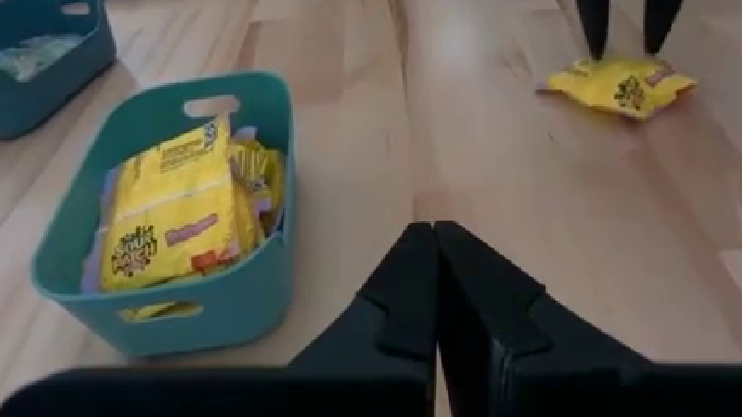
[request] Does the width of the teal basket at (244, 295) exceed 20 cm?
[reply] no
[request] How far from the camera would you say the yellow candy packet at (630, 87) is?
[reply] 34.2 cm
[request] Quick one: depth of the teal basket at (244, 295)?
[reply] 22.9 cm
